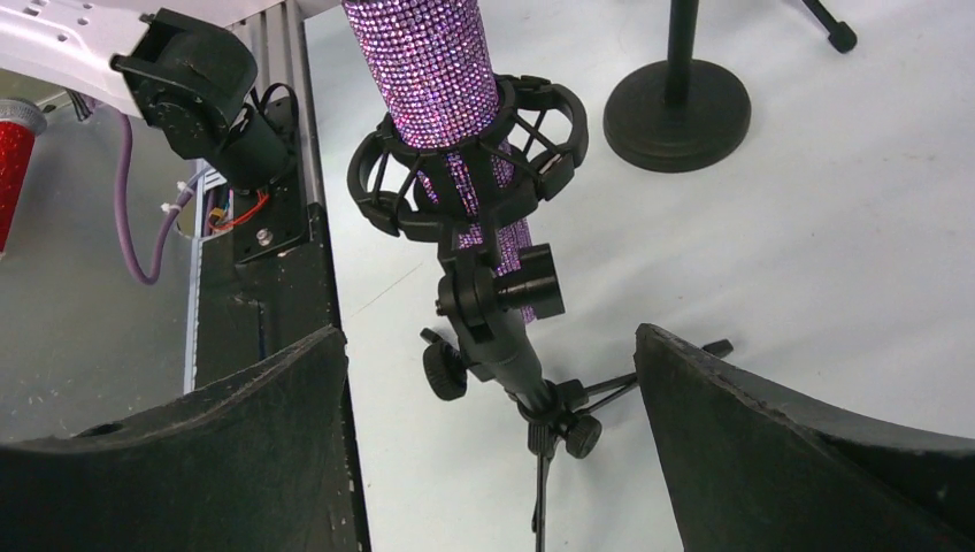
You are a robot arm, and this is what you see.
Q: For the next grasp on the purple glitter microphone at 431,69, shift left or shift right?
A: left
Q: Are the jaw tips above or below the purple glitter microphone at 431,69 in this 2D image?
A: below
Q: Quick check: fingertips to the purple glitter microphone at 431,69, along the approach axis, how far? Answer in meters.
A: 0.068
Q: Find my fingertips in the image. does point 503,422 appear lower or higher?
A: lower
